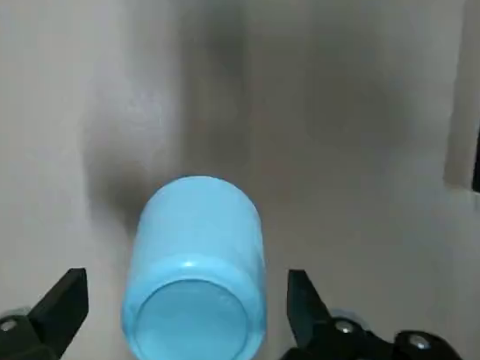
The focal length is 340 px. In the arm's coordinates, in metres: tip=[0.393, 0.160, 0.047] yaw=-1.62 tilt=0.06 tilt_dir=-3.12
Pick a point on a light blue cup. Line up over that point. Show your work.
Light blue cup: pixel (196, 279)
Spot straight below the gripper: (189, 276)
Gap right in the picture ≈ 0.004 m
Gap up in the picture ≈ 0.016 m
Picture right, in the arm's axes = (cos(yaw), sin(yaw)) = (cos(-1.62), sin(-1.62)) = (-0.049, -0.999)
Picture up, in the arm's axes = (-sin(yaw), cos(yaw)) = (0.999, -0.049)
Move = gap right × picture right + gap up × picture up = 0.004 × (-0.049, -0.999) + 0.016 × (0.999, -0.049) = (0.016, -0.005) m
Goal = tip + move = (0.393, 0.160) + (0.016, -0.005) = (0.409, 0.155) m
Length of the move = √(0.016² + (-0.005)²) = 0.017 m
Lined up before moving (within 0.02 m)? 0.017 < 0.02, so yes
